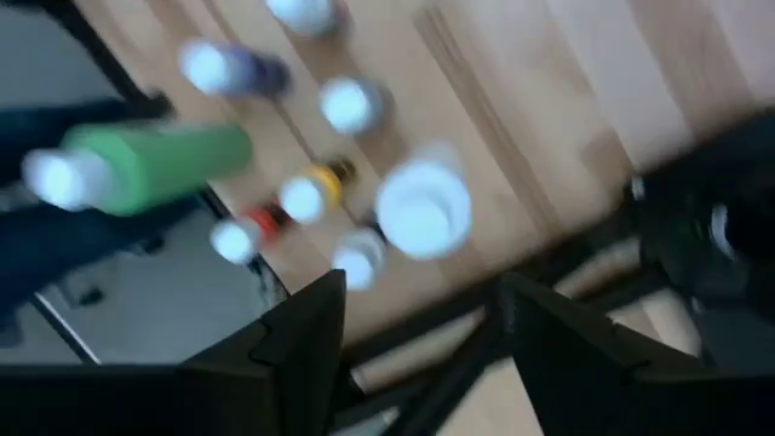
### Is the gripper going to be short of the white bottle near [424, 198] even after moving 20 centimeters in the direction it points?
nope

